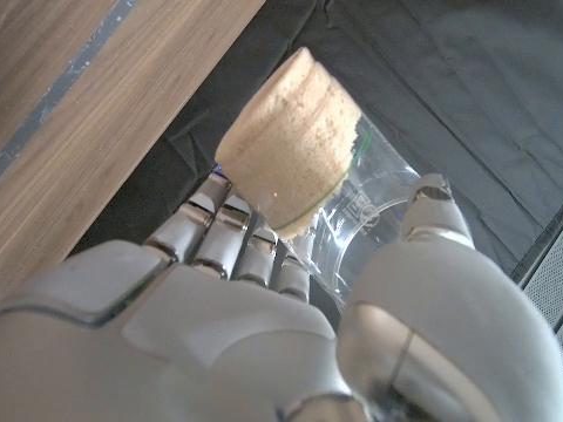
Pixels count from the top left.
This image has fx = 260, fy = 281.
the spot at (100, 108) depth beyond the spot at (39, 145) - 4.1 cm.
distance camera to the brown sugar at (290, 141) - 9.7 cm.
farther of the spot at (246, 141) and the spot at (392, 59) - The spot at (392, 59).
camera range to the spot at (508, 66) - 62.1 cm.
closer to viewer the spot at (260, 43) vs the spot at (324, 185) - The spot at (324, 185).
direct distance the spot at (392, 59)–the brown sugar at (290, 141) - 59.7 cm.
